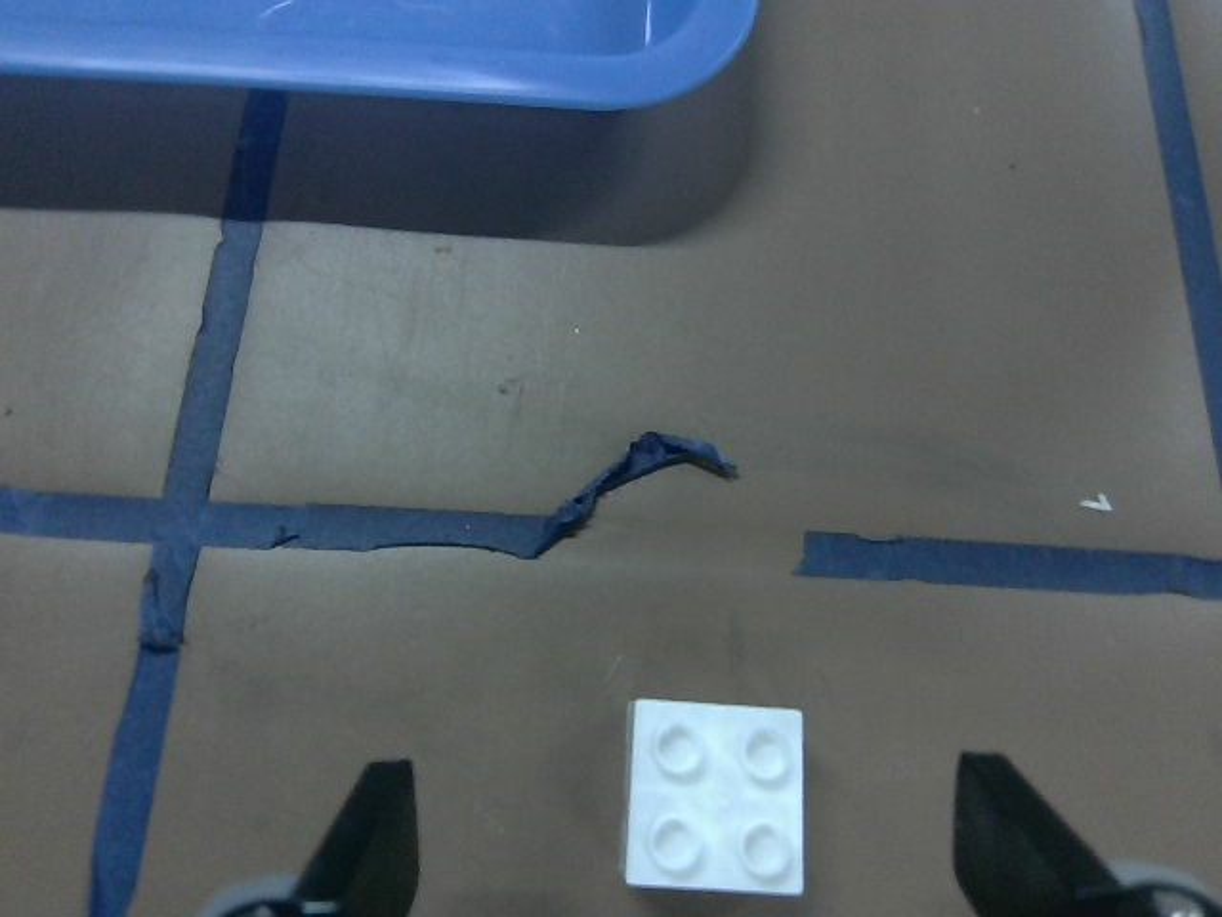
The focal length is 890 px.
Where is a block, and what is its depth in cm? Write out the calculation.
Position in the image: (715, 768)
Endpoints: (628, 793), (800, 801)
Apparent size = √((800 − 628)² + (801 − 793)²) = 172 px
Real size ≈ 3.2 cm
Distance = focal length × real size / apparent size = 890 × 3.2 / 172 = 16.6 cm
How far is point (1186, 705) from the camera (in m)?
0.19
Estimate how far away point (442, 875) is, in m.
0.17
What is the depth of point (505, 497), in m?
0.20
